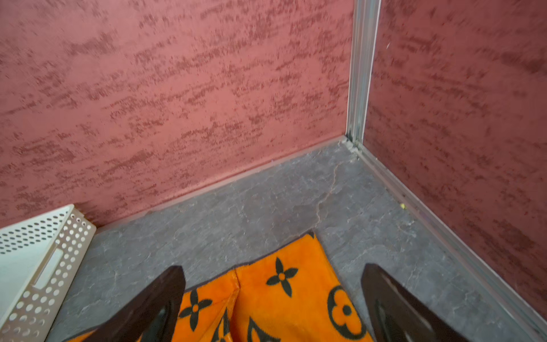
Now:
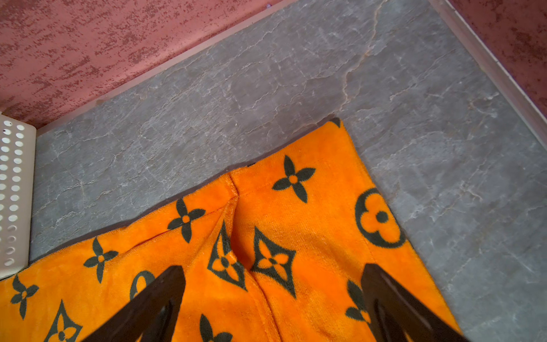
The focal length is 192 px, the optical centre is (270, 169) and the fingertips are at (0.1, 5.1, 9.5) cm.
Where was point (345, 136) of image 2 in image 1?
[317, 245]
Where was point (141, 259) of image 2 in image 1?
out of view
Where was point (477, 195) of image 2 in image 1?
[415, 295]
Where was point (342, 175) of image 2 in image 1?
[317, 275]
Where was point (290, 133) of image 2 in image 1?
[281, 241]
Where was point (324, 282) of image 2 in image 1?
out of view
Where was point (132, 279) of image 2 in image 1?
out of view
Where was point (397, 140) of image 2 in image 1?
[354, 250]
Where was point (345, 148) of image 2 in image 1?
[318, 254]
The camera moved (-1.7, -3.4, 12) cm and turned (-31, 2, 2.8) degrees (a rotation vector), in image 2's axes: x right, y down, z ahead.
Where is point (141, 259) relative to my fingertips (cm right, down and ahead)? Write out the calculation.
Match in image 1: out of view, so can't triangulate
Estimated depth ≈ 25.2 cm
Right of the camera ≈ -16.9 cm
Down from the camera ≈ 11.1 cm
Offset = (right, down, depth) - fingertips = (-16.9, 11.1, 25.2) - (0.1, 5.1, 9.5) = (-17.0, 6.0, 15.7) cm
Between the fingers? no
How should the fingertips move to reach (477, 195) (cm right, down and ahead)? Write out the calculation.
Match in image 1: (415, 295)
Lens distortion: small
Without the rotation = (415, 295) rotated by (31, -2, -2.8) degrees = (386, 170)
Disparity in x = 386 - 477 = -91 px
Pixels from centre = 386 - 270 = 116 px
Depth = (focal length * move right - pixels from centre * move ahead) / disparity = (192 * (-1.7) - 116 * 12) / (-91) = (-326.4 - 1392) / (-91) = -1718.4 / (-91) = 18.9 cm
Right of the camera = (x - centre x) * depth / focal length = (477 - 270) * 18.9 / 192 = 20.4 cm
Down from the camera = (y - centre y) * depth / focal length = (195 - 169) * 18.9 / 192 = 2.6 cm
Offset = (right, down, depth) - fingertips = (20.4, 2.6, 18.9) - (0.1, 5.1, 9.5) = (20.3, -2.5, 9.4) cm
Between the fingers? no
